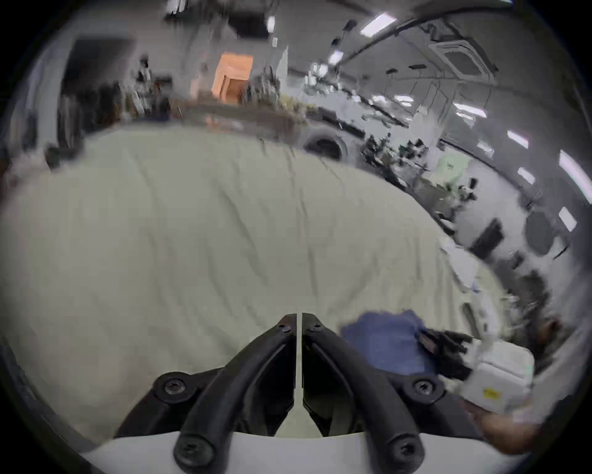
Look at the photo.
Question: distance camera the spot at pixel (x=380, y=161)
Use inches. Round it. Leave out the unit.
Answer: 227

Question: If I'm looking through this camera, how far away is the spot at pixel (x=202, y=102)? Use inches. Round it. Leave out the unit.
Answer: 25

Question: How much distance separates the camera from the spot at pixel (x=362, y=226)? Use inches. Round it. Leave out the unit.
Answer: 17

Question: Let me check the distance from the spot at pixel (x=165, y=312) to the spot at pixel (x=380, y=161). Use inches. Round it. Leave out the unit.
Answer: 283

